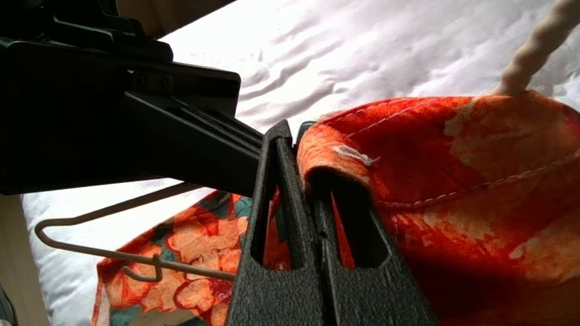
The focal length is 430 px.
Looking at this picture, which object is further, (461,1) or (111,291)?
(461,1)

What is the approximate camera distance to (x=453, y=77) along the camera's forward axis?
64.8cm

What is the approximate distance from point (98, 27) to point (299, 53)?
1.696 feet

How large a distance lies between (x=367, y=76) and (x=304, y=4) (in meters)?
0.190

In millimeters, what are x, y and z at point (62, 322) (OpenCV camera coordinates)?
(-283, 199, 523)

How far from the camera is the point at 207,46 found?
704 millimetres

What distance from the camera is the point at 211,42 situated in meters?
0.707

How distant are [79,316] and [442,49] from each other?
635mm

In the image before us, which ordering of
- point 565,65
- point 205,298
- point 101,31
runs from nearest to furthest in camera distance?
1. point 101,31
2. point 205,298
3. point 565,65

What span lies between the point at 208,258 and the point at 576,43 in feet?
2.063

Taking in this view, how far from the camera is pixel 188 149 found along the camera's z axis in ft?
0.476

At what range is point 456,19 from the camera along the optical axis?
0.705 meters

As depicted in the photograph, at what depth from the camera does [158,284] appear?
1.662ft

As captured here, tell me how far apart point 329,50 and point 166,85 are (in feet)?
1.774

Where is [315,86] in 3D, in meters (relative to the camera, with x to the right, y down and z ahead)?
(0.037, -0.117, 0.654)

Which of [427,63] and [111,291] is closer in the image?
[111,291]

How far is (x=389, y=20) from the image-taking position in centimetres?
71.5

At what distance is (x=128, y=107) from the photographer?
158 millimetres

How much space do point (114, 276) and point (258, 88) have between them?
33.3 centimetres

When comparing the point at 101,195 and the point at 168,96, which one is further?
the point at 101,195

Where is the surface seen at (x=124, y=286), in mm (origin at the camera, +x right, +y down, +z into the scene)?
(-197, 147, 506)

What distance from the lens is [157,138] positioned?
15.2 centimetres

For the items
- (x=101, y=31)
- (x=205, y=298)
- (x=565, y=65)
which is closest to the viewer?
(x=101, y=31)
